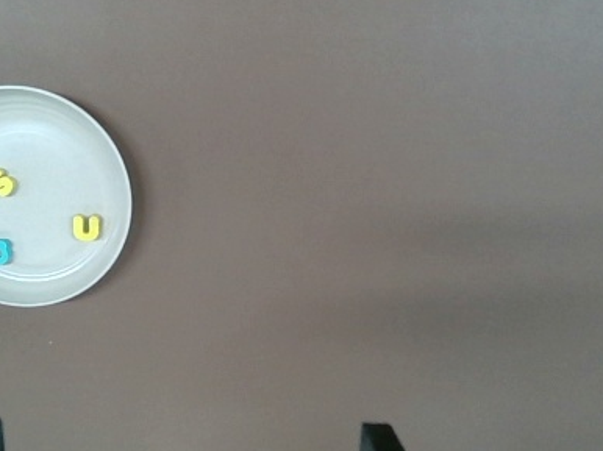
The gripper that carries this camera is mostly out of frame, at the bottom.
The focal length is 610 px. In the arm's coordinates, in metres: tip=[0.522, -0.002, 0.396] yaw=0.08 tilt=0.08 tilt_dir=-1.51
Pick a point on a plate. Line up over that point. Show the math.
Plate: pixel (16, 186)
Going straight down, the gripper lands at: (211, 195)
Offset right in the image ≈ -0.177 m
Offset up in the image ≈ 0.011 m
Image right, in the arm's axes = (cos(yaw), sin(yaw)) = (cos(0.08), sin(0.08)) = (0.997, 0.080)
Image up, in the arm's axes = (-sin(yaw), cos(yaw)) = (-0.080, 0.997)
Move = offset right · image right + offset up · image up = -0.177 · (0.997, 0.080) + 0.011 · (-0.080, 0.997) = (-0.177, -0.003) m
Target = tip + move = (0.522, -0.002) + (-0.177, -0.003) = (0.345, -0.005) m
Length of the move = √((-0.177)² + (-0.003)²) = 0.177 m
Lined up already (within 0.02 m)? 0.177 ≥ 0.02, so no
